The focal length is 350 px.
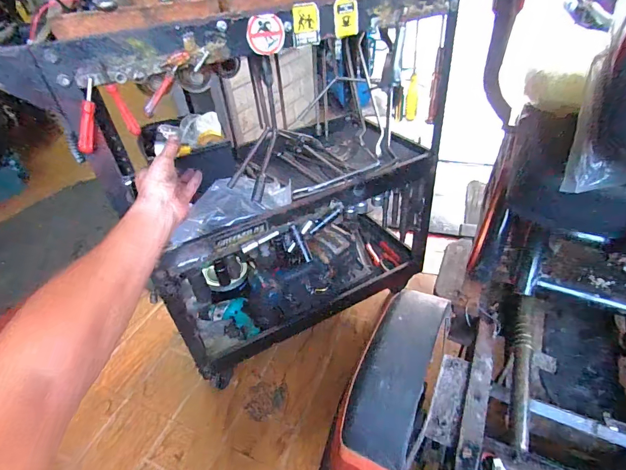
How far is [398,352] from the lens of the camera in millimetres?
487

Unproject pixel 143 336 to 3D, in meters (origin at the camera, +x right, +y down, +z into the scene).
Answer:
(-0.507, 0.303, 1.044)

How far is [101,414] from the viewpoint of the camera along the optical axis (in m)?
0.846

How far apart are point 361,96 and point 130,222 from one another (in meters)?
0.702

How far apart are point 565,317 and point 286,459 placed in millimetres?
685

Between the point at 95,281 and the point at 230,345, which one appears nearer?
the point at 95,281

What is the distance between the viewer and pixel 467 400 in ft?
1.656

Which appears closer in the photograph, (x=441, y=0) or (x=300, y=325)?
(x=441, y=0)

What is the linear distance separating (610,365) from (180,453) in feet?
3.051

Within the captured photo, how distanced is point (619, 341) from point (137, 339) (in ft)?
3.945

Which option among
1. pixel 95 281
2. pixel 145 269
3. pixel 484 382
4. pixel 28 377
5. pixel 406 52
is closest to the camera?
pixel 28 377

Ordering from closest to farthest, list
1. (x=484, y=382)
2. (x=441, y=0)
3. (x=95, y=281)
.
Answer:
(x=95, y=281) < (x=484, y=382) < (x=441, y=0)

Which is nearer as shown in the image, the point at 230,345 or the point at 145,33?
the point at 145,33

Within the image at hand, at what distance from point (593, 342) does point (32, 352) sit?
0.946 m

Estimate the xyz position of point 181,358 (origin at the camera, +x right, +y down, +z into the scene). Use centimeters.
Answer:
(-36.2, 33.9, 96.0)

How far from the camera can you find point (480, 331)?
596 millimetres

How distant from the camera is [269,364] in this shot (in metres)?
0.901

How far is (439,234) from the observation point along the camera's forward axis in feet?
4.335

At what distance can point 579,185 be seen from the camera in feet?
0.977

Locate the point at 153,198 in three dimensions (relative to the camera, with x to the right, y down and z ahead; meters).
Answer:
(-0.198, -0.045, 0.434)

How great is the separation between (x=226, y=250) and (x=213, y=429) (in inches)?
17.74

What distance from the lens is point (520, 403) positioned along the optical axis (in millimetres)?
493

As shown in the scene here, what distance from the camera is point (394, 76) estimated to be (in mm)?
809
